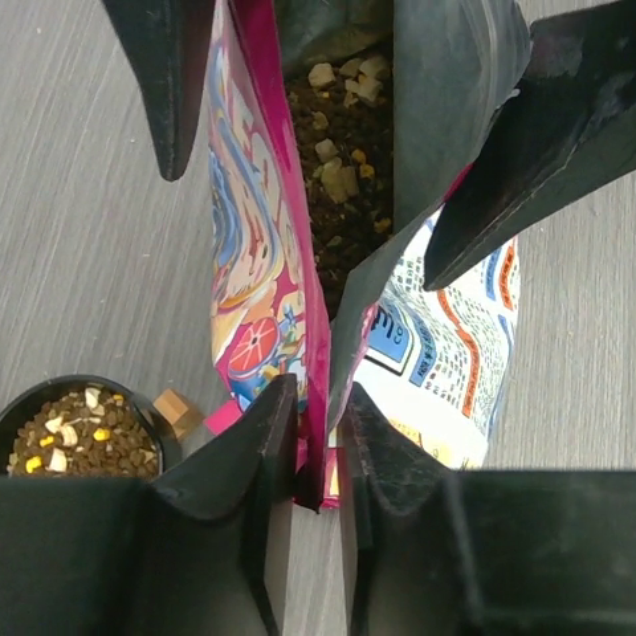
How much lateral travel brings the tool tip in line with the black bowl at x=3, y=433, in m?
It comes to 0.214 metres to the left.

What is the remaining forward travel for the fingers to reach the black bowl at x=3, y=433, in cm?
About 10.7 centimetres, forward only.

